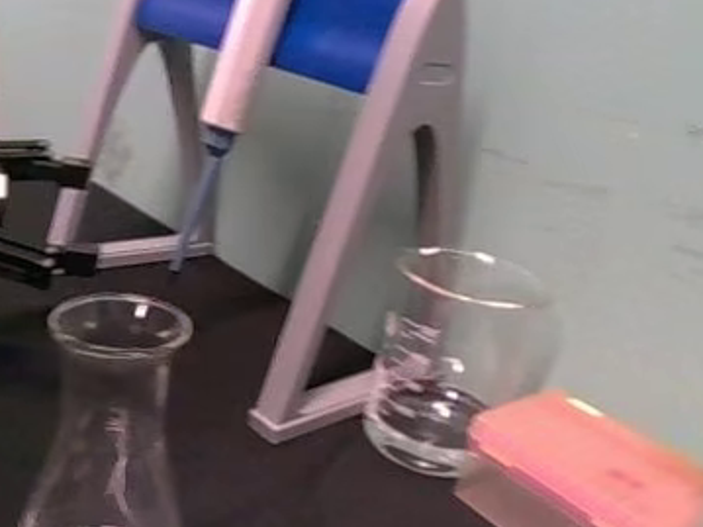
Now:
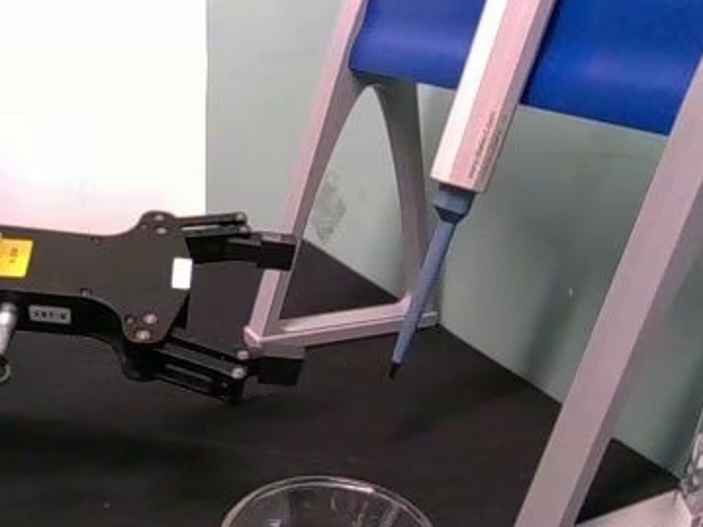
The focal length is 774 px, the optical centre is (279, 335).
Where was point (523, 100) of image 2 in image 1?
[272, 63]
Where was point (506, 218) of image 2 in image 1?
[266, 162]
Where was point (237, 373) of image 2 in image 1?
[47, 263]
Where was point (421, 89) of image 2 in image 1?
[194, 49]
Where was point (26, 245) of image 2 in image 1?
out of view
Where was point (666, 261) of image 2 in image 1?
[363, 185]
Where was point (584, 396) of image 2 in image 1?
[311, 285]
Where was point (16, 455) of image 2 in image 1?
out of view
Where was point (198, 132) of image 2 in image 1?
out of view
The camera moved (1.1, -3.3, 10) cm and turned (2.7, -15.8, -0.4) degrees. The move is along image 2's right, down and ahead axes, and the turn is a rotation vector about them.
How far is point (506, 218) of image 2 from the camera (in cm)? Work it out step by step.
In image 1: (266, 162)
Lens distortion: small
Corrected for the turn = (266, 162) rotated by (-2.7, 15.8, 0.4) degrees = (484, 196)
Disparity in x = 484 − 506 = -22 px
Pixels from centre = 484 − 279 = 205 px
Depth = (focal length × move right − pixels from centre × move ahead) ÷ disparity = (774 × 1.1 − 205 × 10) ÷ (-22) = (851.4 − 2050) ÷ (-22) = -1198.6 ÷ (-22) = 54.5 cm
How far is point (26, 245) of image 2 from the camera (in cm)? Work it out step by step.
In image 1: out of view, so can't triangulate
Estimated depth ≈ 33.9 cm
